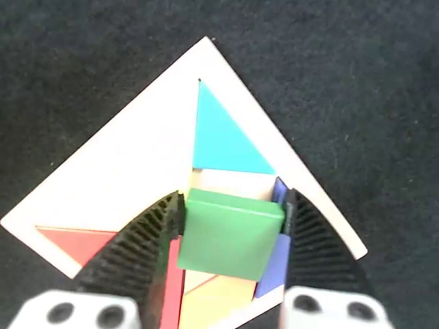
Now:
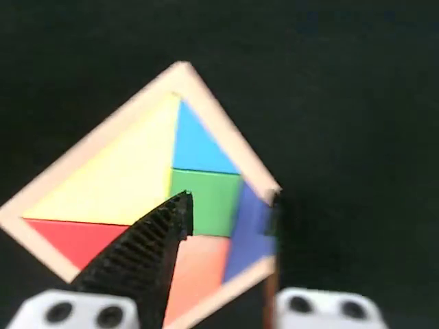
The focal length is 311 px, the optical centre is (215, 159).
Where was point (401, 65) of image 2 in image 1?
out of view
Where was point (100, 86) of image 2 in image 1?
[119, 72]
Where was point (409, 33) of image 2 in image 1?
out of view
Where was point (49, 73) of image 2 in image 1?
[59, 55]
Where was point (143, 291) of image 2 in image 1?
on the gripper
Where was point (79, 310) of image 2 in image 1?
on the gripper
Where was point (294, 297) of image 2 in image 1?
on the gripper
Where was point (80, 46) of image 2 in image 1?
[96, 22]
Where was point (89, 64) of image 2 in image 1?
[106, 45]
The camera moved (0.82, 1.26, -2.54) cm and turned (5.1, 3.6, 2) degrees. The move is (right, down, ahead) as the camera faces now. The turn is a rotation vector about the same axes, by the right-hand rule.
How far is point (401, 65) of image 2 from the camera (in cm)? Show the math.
Match in image 1: out of view, so can't triangulate
Estimated depth: about 16.5 cm
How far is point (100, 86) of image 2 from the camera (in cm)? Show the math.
Match in image 1: (119, 72)
Lens distortion: small
Corrected for the turn = (119, 72) rotated by (-5.1, -3.6, -2) degrees = (97, 103)
Shift in y = 103 - 86 = 17 px
Pixels from centre = 103 - 159 = -56 px
Depth = (focal length * move down - pixels from centre * move ahead) / shift = (311 * 1.26 - (-56) * (-2.54)) / 17 = (391.86 - 142.24) / 17 = 249.62 / 17 = 14.7 cm
